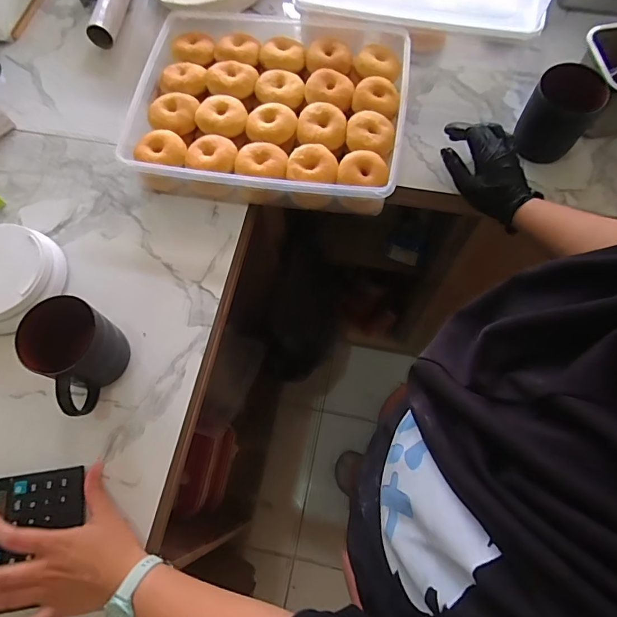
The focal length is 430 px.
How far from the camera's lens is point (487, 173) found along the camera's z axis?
1.770 ft

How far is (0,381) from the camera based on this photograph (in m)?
0.512

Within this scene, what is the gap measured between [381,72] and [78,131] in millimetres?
461

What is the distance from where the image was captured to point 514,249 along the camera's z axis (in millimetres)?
565

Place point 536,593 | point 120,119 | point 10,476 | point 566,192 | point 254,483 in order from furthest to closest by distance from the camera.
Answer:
point 254,483 → point 120,119 → point 566,192 → point 10,476 → point 536,593

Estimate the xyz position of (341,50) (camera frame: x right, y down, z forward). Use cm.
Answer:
(4.6, -35.9, 60.6)

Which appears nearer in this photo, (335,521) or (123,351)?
(123,351)

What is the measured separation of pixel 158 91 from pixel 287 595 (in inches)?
44.85

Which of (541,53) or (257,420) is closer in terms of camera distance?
(541,53)

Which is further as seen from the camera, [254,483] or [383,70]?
[254,483]

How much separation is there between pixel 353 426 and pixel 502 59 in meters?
0.979

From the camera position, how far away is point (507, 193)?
21.05 inches

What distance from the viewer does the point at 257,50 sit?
63.0cm

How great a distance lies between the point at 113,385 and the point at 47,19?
0.651 m

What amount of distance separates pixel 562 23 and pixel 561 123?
10.57 inches

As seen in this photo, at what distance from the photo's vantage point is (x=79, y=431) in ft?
1.592

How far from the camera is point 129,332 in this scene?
52.9cm

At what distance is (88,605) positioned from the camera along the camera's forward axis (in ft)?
1.292

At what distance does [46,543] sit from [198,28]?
68.5cm

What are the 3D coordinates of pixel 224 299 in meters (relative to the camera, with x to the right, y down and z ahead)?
(-0.108, -0.011, 0.552)

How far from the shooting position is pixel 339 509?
1213 mm

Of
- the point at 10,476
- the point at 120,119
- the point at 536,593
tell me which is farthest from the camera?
the point at 120,119

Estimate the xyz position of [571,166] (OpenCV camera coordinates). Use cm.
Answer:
(35.9, -19.3, 58.7)
